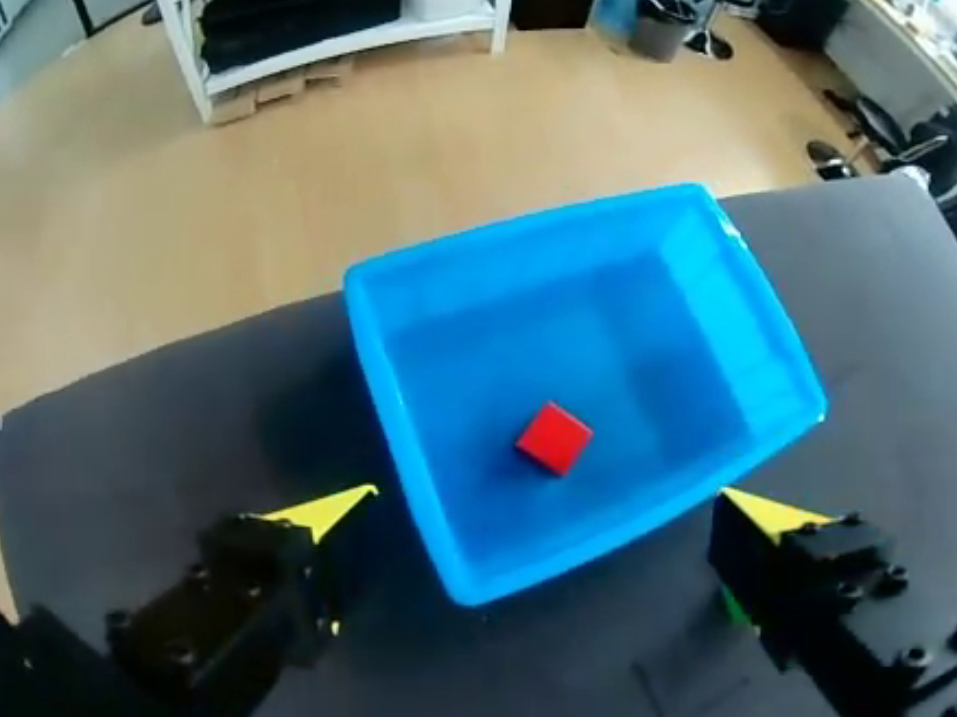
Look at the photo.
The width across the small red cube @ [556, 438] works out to three centimetres.
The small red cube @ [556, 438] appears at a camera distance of twenty-four centimetres.
